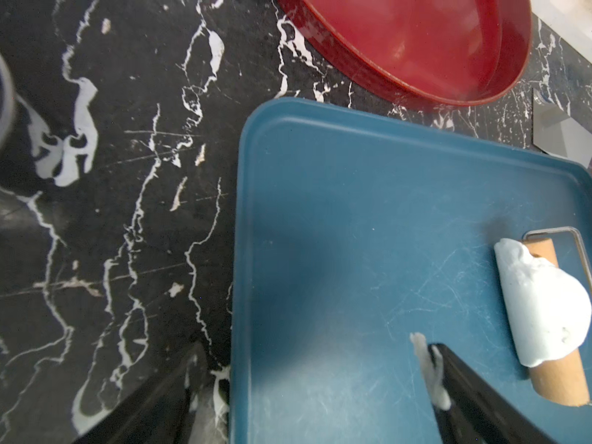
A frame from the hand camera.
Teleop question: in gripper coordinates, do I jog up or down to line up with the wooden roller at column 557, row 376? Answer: down
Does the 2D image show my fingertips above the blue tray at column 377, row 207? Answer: no
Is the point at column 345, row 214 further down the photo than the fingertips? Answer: no
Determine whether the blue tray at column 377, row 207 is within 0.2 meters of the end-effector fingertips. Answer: yes
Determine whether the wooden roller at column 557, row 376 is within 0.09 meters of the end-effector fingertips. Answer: no
